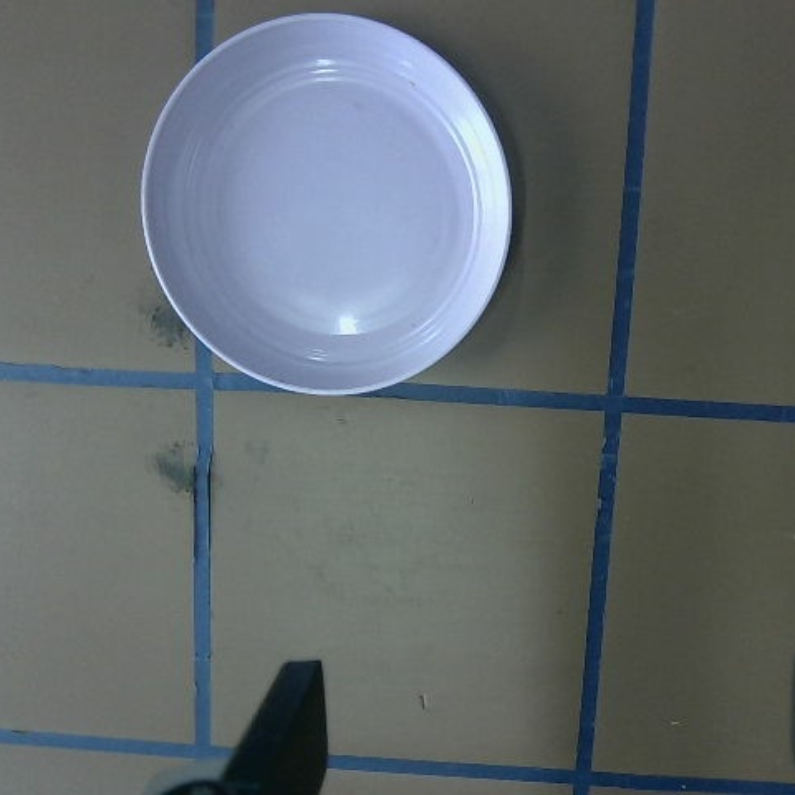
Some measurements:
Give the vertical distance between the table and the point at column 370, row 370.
It's 0.016 metres up.

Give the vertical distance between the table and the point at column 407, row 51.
Its height is 0.019 metres.

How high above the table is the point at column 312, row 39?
It's 0.019 metres up.

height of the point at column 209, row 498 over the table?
Its height is 0.000 metres.

